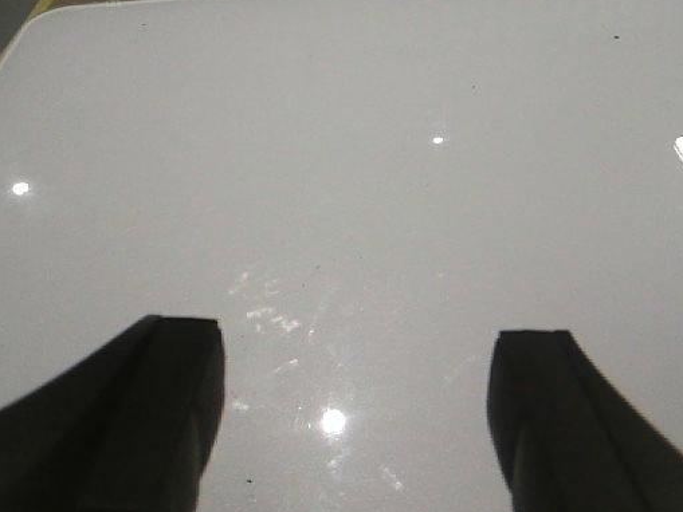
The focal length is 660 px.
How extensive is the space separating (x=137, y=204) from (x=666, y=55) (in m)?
0.498

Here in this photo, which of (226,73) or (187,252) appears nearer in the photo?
(187,252)

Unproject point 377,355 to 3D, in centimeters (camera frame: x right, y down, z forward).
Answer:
(2.2, 6.0, 40.1)

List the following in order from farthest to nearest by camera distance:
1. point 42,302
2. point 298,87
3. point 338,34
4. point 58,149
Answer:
point 338,34 > point 298,87 > point 58,149 > point 42,302

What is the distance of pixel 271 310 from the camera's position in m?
0.434

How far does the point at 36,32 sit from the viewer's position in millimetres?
749

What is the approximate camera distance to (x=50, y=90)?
0.658 m

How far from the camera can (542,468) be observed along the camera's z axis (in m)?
0.084

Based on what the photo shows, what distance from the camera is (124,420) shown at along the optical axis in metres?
0.089

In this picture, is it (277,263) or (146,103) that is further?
(146,103)

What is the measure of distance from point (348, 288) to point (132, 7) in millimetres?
528

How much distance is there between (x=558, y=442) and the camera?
85 millimetres

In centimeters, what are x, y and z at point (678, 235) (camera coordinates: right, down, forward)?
(23.0, -1.4, 44.5)

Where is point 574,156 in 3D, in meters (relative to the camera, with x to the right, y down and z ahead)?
(0.186, -0.079, 0.515)

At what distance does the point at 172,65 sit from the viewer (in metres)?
0.675

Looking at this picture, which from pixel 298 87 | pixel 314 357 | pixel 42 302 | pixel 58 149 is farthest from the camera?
pixel 298 87

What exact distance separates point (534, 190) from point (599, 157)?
6.7cm

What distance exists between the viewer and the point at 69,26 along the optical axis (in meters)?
0.757

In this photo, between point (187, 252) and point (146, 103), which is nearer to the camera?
point (187, 252)

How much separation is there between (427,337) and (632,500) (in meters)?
0.333

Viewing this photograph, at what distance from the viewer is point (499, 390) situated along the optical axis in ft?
0.345

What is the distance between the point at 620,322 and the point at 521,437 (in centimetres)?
33.9

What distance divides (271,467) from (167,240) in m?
0.202
